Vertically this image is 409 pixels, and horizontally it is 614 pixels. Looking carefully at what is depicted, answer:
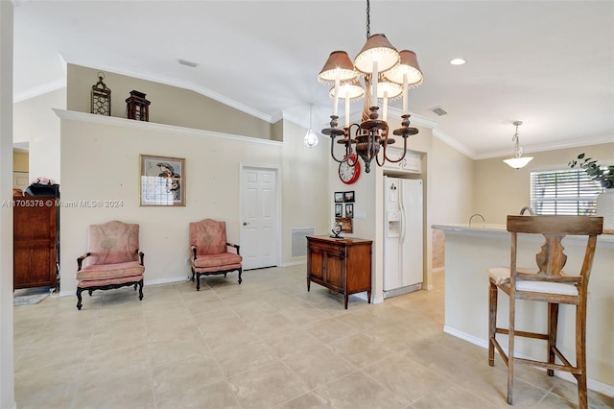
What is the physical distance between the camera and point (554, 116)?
161 inches

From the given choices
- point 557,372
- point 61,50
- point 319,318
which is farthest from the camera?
point 61,50

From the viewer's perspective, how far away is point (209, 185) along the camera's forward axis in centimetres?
507

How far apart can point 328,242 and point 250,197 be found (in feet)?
7.94

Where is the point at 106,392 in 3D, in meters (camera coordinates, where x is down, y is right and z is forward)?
(1.32, -1.41, 1.91)

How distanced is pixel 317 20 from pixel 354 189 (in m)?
2.18

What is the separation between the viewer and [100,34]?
3561 millimetres

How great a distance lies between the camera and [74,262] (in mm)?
4023

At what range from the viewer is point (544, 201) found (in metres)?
5.39

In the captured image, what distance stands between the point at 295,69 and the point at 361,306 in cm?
337

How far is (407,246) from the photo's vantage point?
13.3 ft

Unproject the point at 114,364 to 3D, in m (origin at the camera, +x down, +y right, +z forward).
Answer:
(1.32, -1.59, 2.25)

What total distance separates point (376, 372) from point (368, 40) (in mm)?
2394

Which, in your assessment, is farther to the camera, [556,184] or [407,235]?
[556,184]

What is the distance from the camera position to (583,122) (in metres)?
4.20

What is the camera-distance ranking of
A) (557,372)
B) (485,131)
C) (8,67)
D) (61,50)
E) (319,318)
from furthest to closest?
1. (485,131)
2. (61,50)
3. (319,318)
4. (557,372)
5. (8,67)

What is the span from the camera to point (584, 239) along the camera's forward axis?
1.98 meters

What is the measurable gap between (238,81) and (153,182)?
223 cm

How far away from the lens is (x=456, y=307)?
279 cm

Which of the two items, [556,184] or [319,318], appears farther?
[556,184]

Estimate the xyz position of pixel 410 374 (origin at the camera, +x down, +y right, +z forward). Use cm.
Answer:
(132, 80, 211)

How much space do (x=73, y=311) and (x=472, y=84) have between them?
5708 millimetres

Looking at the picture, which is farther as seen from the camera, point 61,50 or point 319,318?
point 61,50
